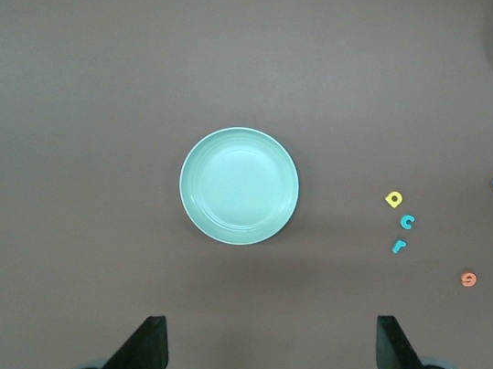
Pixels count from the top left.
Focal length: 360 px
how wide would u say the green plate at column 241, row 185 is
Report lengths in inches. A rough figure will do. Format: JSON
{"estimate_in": 8}
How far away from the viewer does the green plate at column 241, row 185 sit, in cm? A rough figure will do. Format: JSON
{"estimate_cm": 61}
